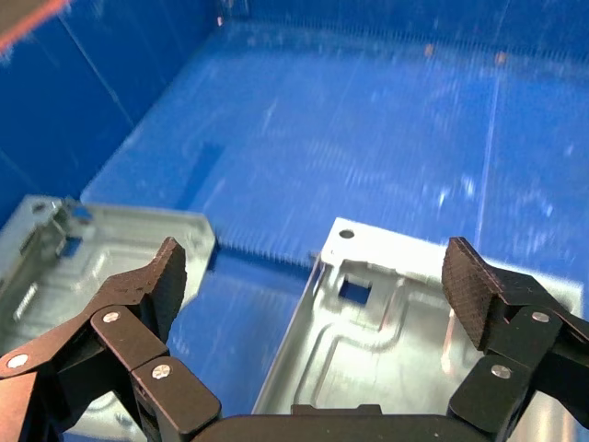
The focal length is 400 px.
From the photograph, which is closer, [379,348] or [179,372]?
[179,372]

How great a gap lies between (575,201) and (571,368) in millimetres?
176

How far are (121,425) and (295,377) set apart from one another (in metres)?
0.08

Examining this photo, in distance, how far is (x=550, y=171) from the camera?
24.7 centimetres

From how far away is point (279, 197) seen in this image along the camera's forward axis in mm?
256

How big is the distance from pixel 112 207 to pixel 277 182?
0.337 ft

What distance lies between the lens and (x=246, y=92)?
0.33m

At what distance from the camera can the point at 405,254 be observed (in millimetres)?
197

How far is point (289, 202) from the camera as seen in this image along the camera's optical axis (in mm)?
253

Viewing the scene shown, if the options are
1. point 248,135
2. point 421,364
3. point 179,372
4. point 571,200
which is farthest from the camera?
point 248,135

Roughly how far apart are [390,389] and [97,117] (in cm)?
25.7

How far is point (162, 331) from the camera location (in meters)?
0.12

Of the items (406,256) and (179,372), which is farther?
(406,256)

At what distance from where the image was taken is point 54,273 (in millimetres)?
234

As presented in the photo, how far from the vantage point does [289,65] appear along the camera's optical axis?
341 mm

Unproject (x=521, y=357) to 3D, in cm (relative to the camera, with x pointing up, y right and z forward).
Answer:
(-2.9, 4.8, 8.5)

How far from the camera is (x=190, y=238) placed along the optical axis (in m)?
0.24

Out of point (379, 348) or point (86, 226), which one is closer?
point (379, 348)

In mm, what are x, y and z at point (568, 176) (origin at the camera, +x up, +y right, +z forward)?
(27, 165, 244)

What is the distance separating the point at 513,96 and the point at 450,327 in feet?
0.63

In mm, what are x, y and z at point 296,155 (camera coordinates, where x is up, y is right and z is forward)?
(45, 1, 278)

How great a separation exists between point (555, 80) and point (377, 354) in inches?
9.80

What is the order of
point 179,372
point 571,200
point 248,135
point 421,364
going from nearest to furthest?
1. point 179,372
2. point 421,364
3. point 571,200
4. point 248,135
